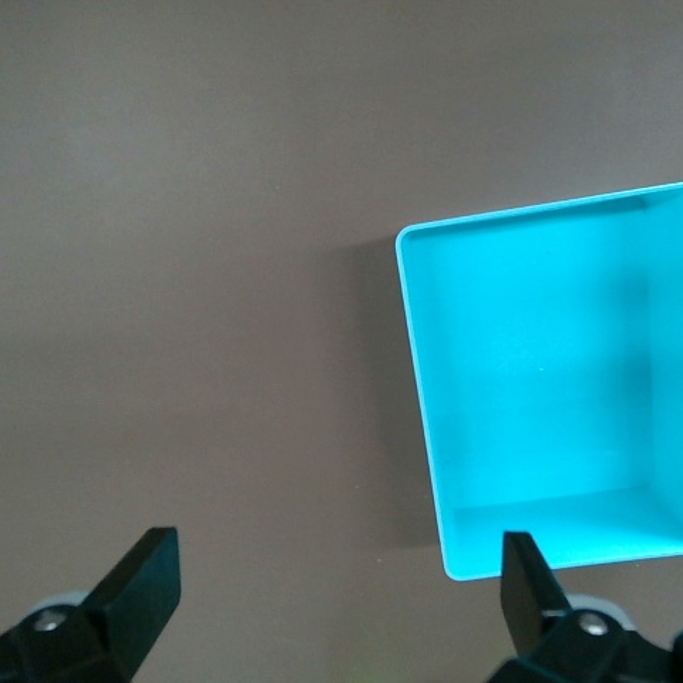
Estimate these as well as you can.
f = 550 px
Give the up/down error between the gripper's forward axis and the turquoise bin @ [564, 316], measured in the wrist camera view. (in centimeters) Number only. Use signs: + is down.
-4.3
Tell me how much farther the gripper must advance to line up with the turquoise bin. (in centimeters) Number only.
37.4
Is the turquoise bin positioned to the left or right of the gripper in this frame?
right
